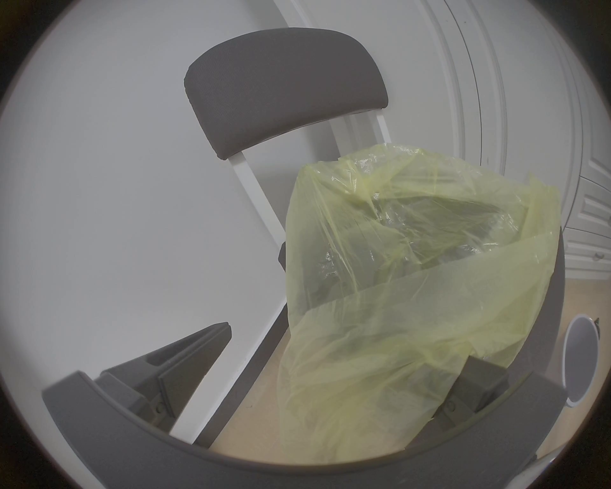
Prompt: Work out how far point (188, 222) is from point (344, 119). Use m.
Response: 0.480

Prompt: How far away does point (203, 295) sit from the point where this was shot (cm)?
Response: 37.7

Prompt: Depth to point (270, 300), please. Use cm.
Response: 55.7

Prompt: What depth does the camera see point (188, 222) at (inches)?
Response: 13.2

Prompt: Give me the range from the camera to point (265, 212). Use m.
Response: 0.273

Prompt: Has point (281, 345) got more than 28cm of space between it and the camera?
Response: yes

